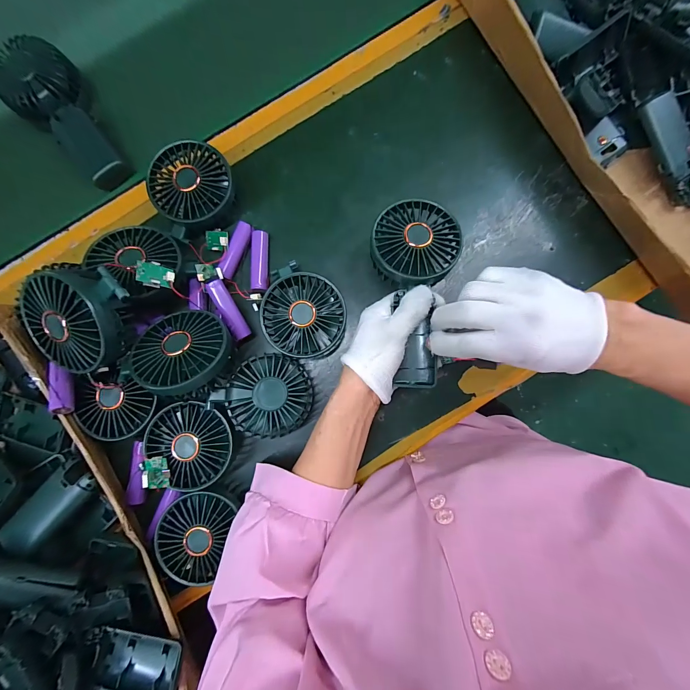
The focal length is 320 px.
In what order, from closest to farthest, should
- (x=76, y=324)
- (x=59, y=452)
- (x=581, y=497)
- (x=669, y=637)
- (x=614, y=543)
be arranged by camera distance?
(x=669, y=637) < (x=614, y=543) < (x=581, y=497) < (x=76, y=324) < (x=59, y=452)

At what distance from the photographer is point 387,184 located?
0.375m

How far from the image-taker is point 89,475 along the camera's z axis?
0.303 m

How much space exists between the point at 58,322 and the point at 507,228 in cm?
45.7

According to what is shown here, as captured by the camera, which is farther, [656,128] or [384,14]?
[384,14]

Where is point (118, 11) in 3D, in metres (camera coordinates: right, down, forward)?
(-0.405, -0.595, 0.564)

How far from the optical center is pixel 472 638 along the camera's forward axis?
173mm

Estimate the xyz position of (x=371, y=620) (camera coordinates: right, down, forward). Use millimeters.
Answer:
(17, 179, 205)

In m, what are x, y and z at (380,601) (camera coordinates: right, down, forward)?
(0.024, 0.172, 0.212)

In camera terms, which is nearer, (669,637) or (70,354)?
(669,637)

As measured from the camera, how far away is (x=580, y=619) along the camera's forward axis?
0.177 metres

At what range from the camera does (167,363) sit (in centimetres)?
28.0

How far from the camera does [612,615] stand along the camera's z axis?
0.174 metres

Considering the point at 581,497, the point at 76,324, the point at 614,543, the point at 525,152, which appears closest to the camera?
the point at 614,543

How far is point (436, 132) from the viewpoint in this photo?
14.90 inches

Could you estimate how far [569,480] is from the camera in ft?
0.758

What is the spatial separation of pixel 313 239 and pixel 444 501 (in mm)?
301

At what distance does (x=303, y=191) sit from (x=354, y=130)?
3.72 inches

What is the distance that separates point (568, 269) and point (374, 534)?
0.355m

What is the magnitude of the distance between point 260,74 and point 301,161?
11.95 inches

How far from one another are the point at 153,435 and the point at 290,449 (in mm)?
140

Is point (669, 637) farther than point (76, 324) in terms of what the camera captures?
No

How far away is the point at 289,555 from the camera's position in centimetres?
26.5
